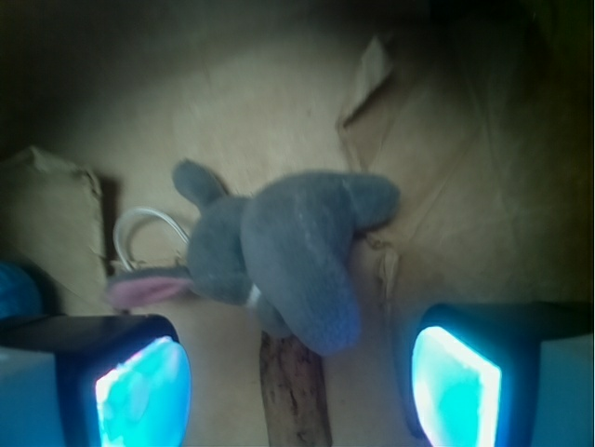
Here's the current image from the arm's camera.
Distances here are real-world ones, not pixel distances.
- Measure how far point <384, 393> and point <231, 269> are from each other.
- roughly 7.6 centimetres
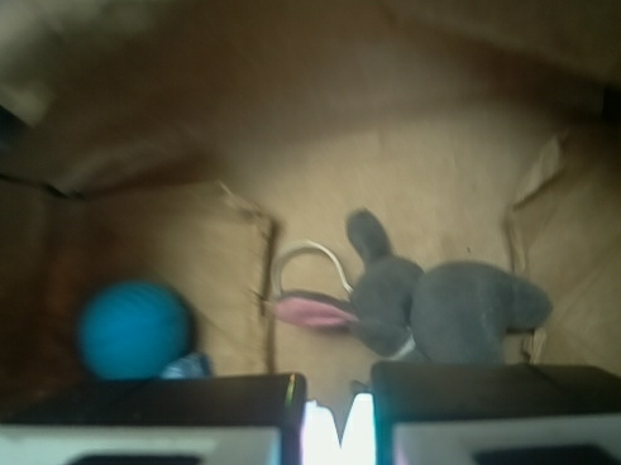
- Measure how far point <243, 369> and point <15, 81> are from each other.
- roughly 12.5 centimetres
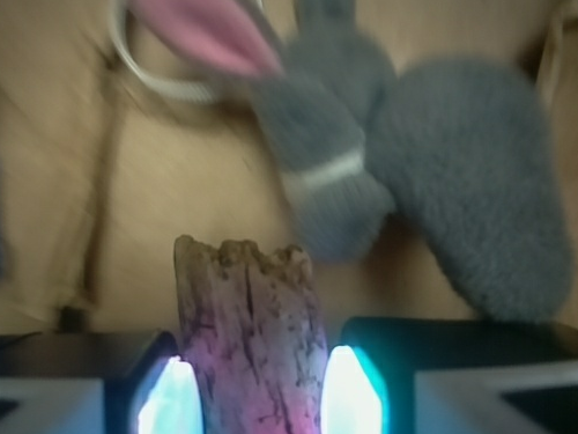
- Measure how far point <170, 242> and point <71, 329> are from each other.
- roughly 3.1 centimetres
